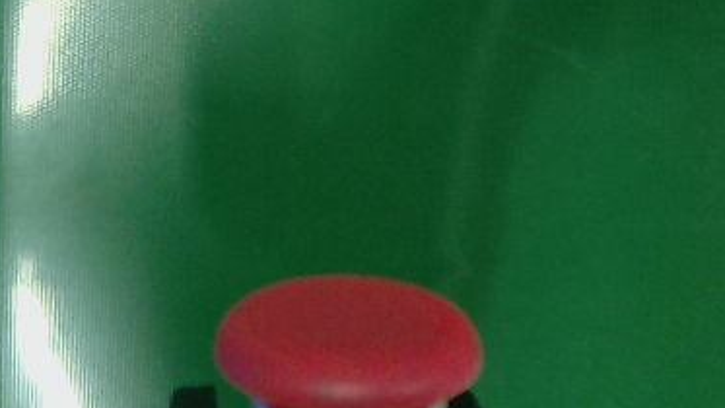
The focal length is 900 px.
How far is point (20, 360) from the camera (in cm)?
23.3
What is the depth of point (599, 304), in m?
0.233
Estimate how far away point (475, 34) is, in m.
0.217
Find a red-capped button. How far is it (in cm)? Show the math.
Position in the image: (345, 352)
Edges: (216, 352), (481, 352)
Size in the image = 481 - 216 = 265 px
Real size ~ 4.2 cm
Distance = focal length * real size / size in the image = 900 * 4.2 / 265 = 14.3 cm
